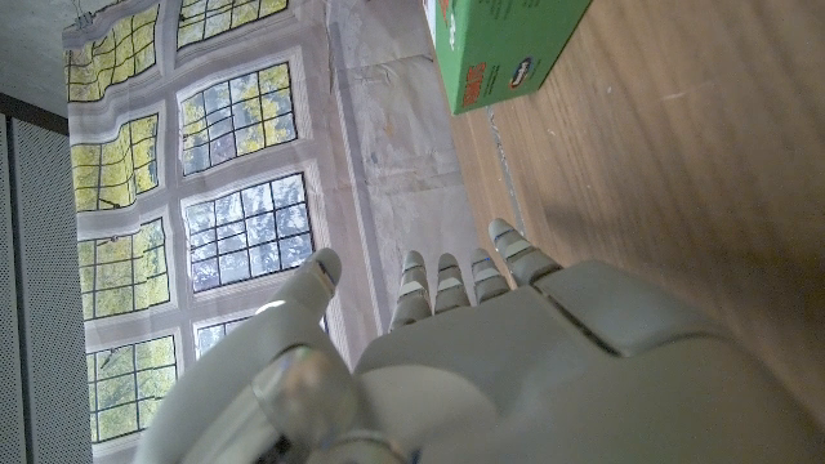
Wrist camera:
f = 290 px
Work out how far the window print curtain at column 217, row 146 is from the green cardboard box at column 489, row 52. about 0.676 meters
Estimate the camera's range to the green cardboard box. about 0.129 meters
